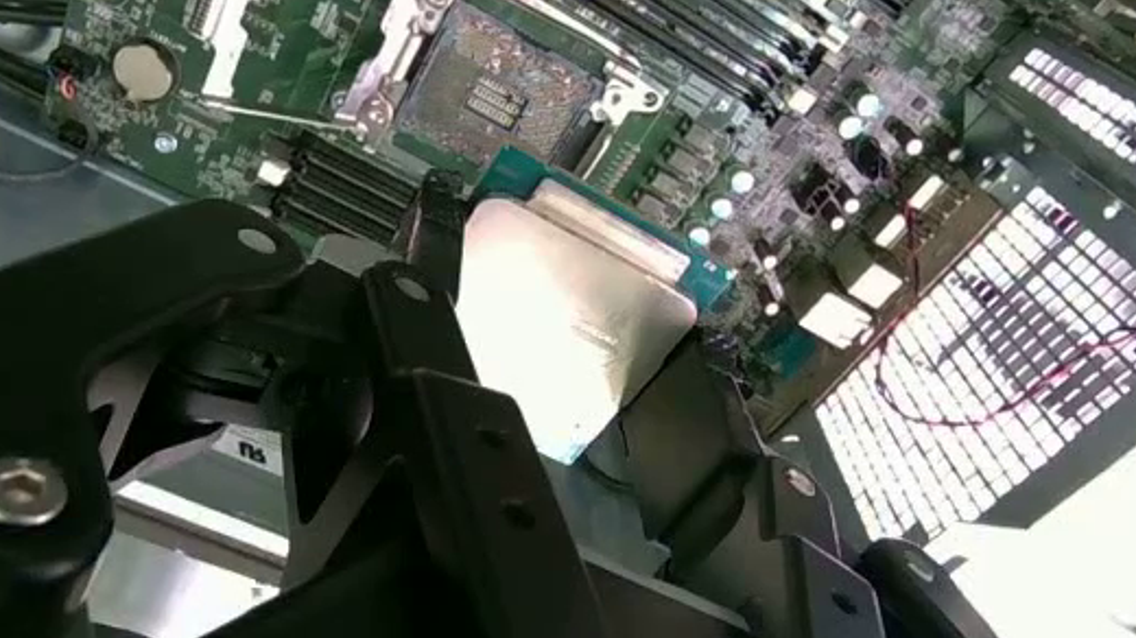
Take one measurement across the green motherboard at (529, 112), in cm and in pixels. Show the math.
Actual span ≈ 32.8 cm
Edges: (49, 112), (960, 112)
Span in pixels = 960 - 49 = 911 px
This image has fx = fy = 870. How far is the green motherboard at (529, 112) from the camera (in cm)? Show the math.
Distance from the camera = focal length · actual span / span in pixels = 870 · 32.8 / 911 = 31.3 cm
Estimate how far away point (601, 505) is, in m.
0.327
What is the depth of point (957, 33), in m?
0.292
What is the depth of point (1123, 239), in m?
0.245
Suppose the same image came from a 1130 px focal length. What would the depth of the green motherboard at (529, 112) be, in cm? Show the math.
Distance from the camera = focal length · actual span / span in pixels = 1130 · 32.8 / 911 = 40.7 cm
